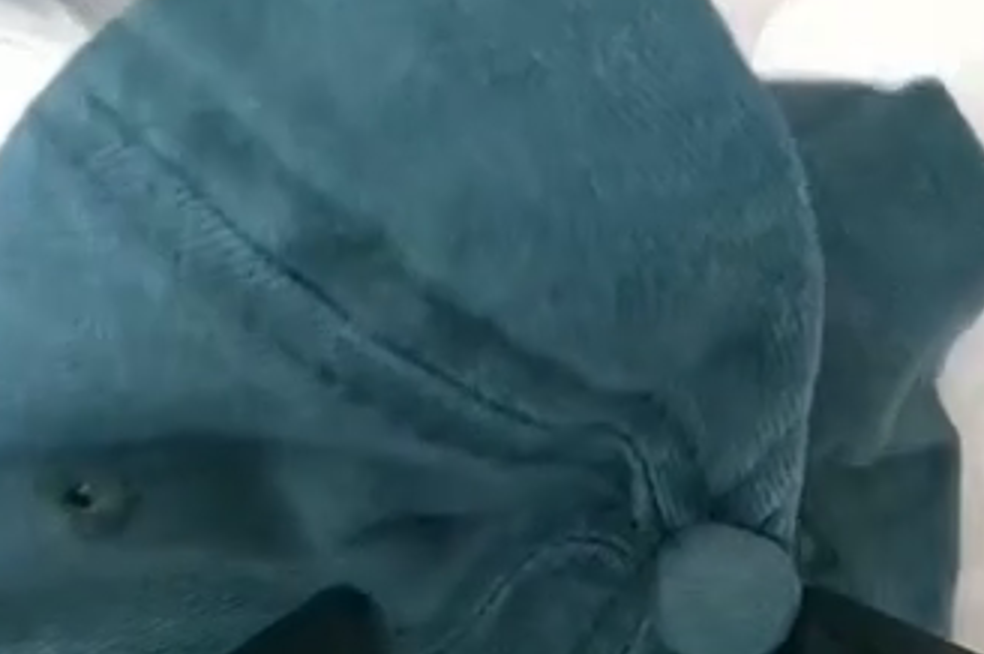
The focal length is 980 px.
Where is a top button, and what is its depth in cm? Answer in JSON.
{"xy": [727, 589], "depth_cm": 10.2}
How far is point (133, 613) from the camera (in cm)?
10.5
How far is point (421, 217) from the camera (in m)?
0.10
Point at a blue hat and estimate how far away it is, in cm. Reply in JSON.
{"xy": [427, 304], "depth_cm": 10.2}
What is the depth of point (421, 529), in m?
0.11
